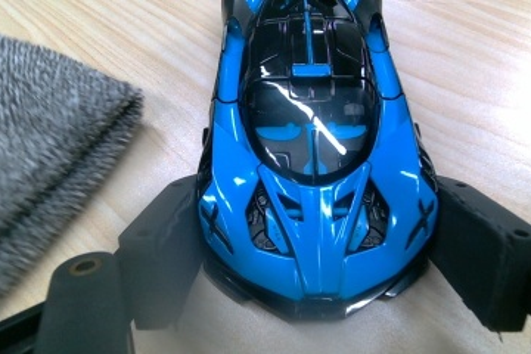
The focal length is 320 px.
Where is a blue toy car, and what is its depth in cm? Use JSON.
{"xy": [317, 207], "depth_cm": 7.7}
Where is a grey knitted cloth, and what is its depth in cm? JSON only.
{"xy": [56, 114], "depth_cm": 11.0}
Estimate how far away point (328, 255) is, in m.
0.084
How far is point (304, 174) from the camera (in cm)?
7.9
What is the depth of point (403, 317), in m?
0.093
